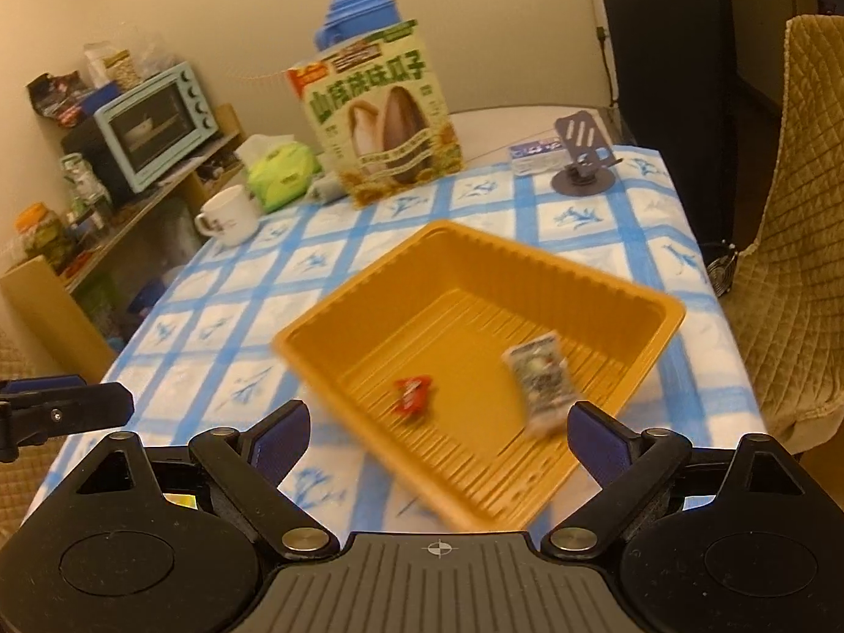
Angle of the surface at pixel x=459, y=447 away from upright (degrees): 89
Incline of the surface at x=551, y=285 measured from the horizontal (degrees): 76
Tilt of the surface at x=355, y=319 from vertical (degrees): 15
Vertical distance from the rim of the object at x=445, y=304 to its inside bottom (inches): 2.5
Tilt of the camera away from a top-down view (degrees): 51
